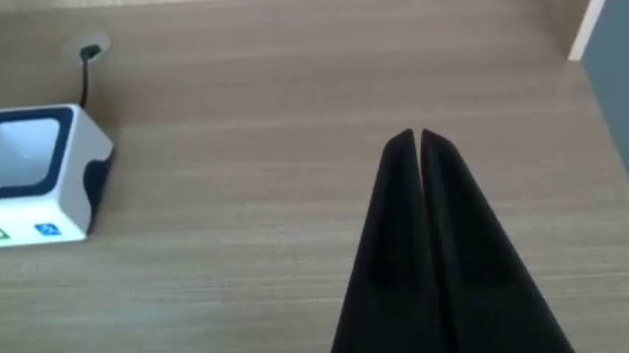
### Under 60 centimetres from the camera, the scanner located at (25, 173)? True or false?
True

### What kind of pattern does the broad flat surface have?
It has a light brown wood-grain pattern with fine streaks running across it.

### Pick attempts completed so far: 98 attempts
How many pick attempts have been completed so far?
98 attempts

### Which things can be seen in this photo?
A white and dark blue box-shaped device, a black cable going into a round hole, a wood-grain surface and a pair of black gripper fingers.

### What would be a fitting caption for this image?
A black two-fingered gripper reaches over a wood-grain surface with a white device off to the left.

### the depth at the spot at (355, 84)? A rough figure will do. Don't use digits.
Fifty-two centimetres

